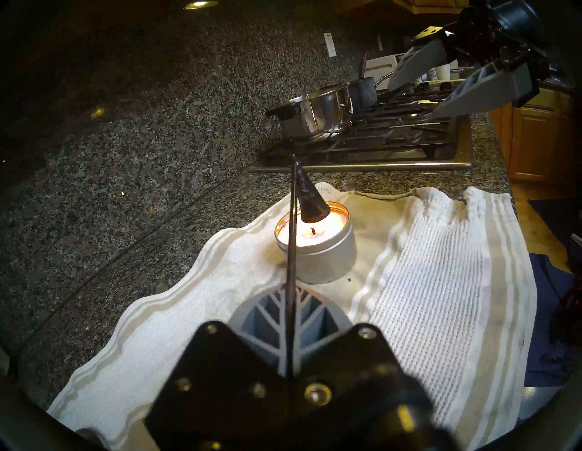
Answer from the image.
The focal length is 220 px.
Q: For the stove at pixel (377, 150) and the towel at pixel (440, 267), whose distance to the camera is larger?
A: Between the stove at pixel (377, 150) and the towel at pixel (440, 267), the more distant from the lens is the stove.
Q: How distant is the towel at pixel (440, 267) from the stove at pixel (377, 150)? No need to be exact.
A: In the real scene, the stove at pixel (377, 150) and the towel at pixel (440, 267) are separated by 12 inches, point to point.
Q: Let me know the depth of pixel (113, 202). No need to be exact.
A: Pixel (113, 202) appears at a camera distance of 16 inches.
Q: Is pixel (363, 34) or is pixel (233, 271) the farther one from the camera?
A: Of the two, pixel (363, 34) and pixel (233, 271), the farther is pixel (363, 34).
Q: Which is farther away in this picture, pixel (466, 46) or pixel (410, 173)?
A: Between pixel (466, 46) and pixel (410, 173), the object deeper in the scene is pixel (410, 173).
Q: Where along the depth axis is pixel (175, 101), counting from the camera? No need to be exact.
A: In camera coordinates, pixel (175, 101) has a depth of 19 inches.
